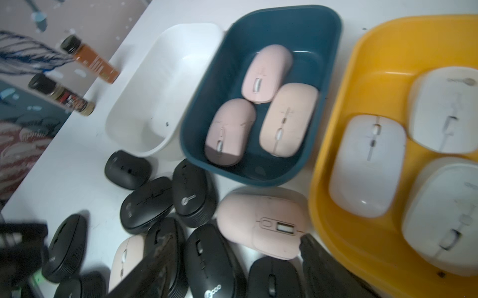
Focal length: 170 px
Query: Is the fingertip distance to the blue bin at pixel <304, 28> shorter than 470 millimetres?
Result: yes
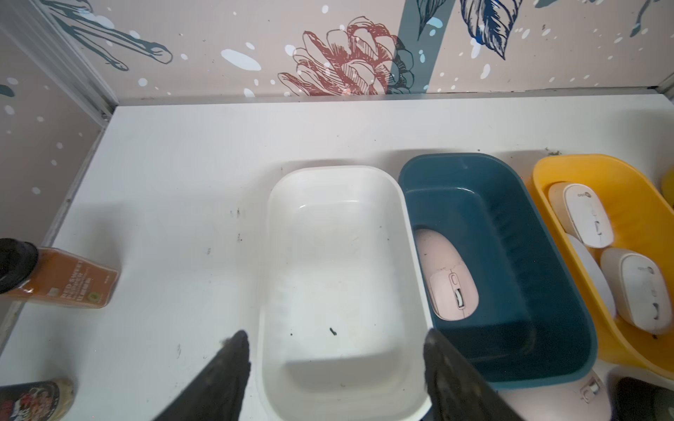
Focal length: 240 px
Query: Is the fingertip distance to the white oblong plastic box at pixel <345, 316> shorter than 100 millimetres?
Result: no
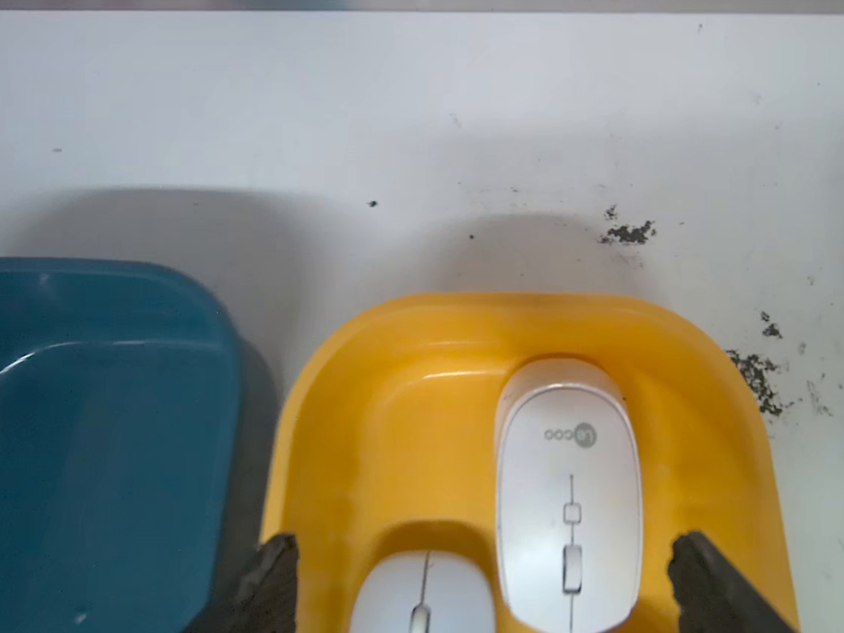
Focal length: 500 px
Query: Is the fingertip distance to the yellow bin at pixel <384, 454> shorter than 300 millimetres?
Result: yes
